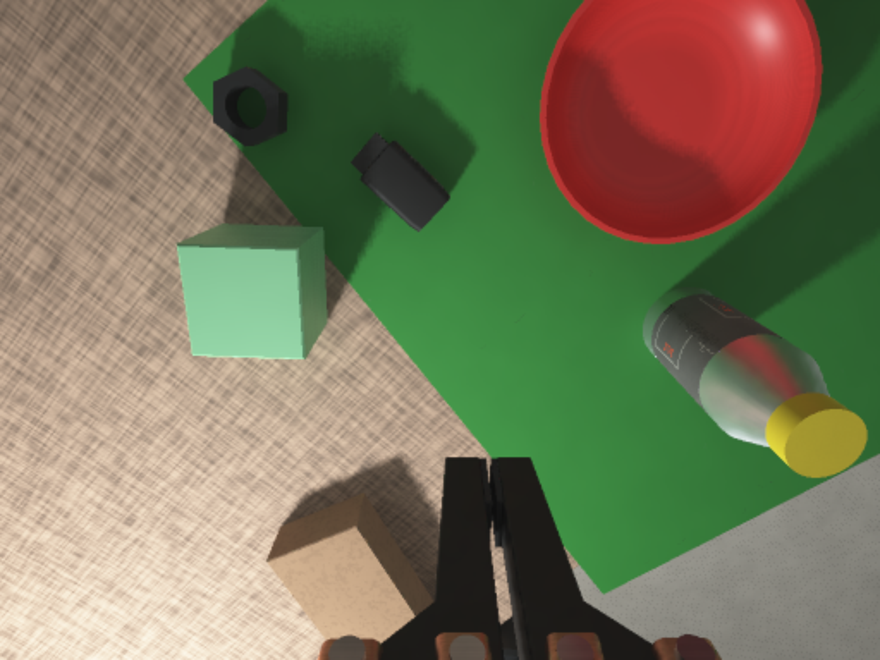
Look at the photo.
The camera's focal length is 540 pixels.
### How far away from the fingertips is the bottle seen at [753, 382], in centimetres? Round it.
16 centimetres

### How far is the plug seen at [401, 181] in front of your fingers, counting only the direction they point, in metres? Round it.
0.19 metres

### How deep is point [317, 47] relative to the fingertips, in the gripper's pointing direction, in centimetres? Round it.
21 centimetres

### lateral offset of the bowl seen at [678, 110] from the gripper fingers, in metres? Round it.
right: 0.11 metres

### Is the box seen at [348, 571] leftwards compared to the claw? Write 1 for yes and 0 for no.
1

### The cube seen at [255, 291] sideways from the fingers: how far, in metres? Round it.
left: 0.10 metres

